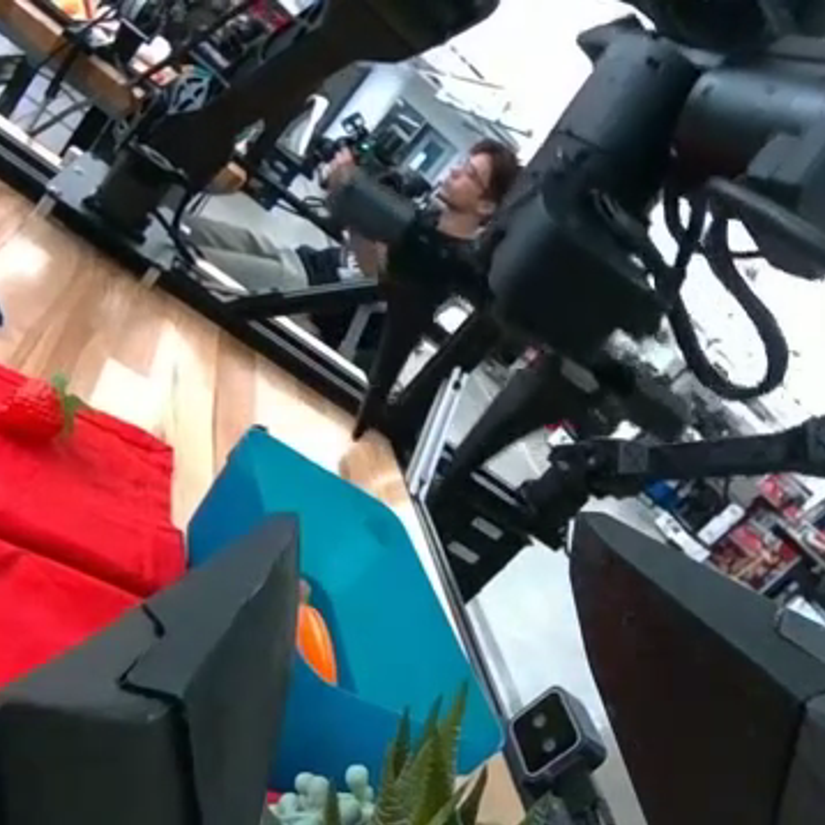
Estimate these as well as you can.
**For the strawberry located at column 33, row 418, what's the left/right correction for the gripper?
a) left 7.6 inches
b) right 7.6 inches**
a) left 7.6 inches

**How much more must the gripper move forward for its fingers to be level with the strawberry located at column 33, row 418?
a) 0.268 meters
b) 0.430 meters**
a) 0.268 meters

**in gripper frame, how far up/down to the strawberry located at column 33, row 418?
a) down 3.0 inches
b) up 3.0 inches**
a) down 3.0 inches

